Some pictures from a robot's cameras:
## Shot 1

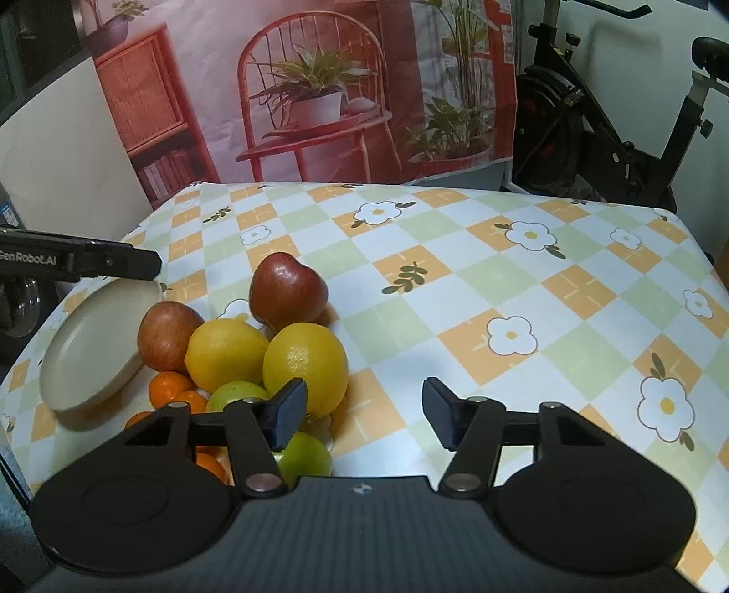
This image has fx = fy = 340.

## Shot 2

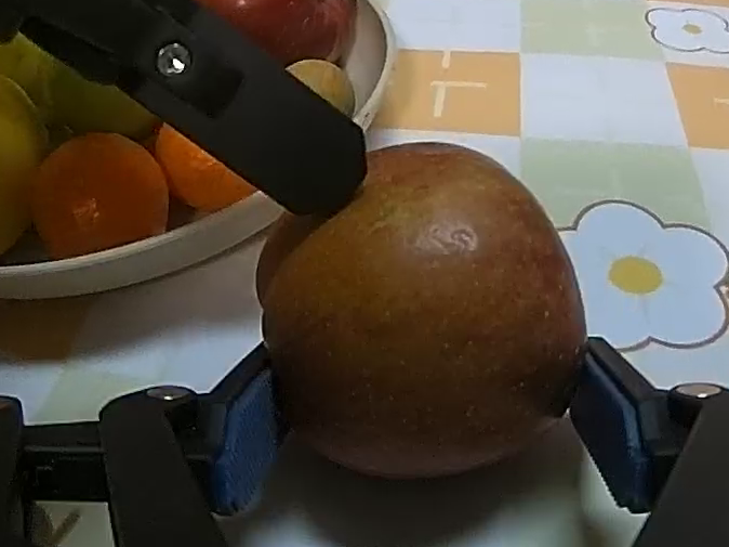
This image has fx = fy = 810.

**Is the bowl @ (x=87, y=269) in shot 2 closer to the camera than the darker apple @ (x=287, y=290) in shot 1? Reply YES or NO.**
YES

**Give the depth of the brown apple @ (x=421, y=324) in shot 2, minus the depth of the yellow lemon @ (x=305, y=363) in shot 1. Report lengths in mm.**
-80 mm

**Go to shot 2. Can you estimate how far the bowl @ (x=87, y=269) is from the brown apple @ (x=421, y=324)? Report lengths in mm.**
96 mm

